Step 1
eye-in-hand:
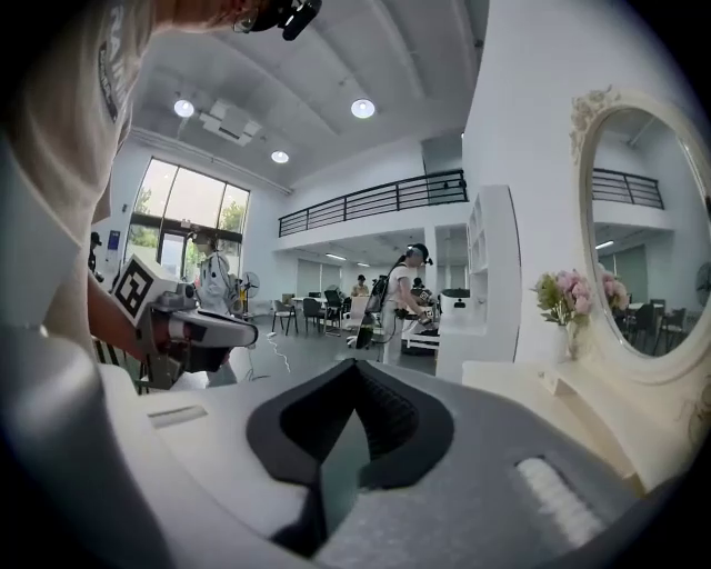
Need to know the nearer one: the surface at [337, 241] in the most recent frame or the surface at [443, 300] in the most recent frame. surface at [443, 300] in the most recent frame
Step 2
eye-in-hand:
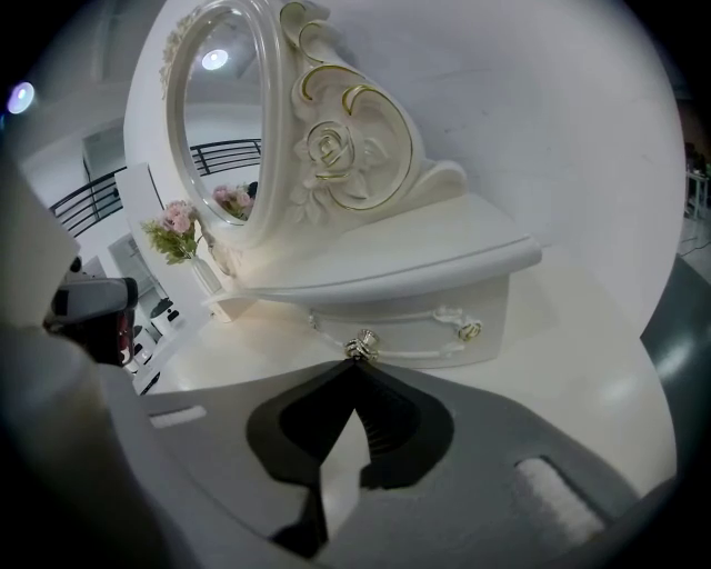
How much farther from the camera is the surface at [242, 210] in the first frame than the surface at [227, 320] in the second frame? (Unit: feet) 14.2
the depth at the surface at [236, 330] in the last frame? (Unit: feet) 1.2
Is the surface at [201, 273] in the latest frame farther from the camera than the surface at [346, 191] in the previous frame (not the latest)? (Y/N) N
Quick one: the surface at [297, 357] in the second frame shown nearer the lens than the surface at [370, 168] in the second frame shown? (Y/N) N
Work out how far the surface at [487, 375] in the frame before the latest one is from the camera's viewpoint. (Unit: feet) 1.7
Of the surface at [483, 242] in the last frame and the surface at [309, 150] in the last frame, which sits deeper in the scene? surface at [309, 150] in the last frame
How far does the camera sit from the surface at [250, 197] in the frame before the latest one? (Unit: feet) 15.5
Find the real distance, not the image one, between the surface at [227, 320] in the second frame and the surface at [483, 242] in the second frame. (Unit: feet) 1.8
